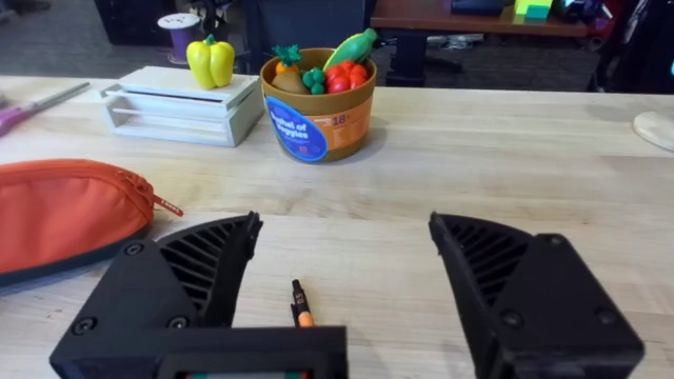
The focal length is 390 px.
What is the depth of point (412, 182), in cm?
46.4
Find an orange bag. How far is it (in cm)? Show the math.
Pixel: (76, 201)
Opposite edges: (78, 160), (93, 261)
Apparent size = sqrt((93 - 78)^2 + (261 - 160)^2) = 102 px
Actual size ≈ 9.4 cm
Depth = focal length * actual size / apparent size = 390 * 9.4 / 102 = 35.9 cm
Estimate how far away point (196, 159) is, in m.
0.496
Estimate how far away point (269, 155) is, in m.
0.505
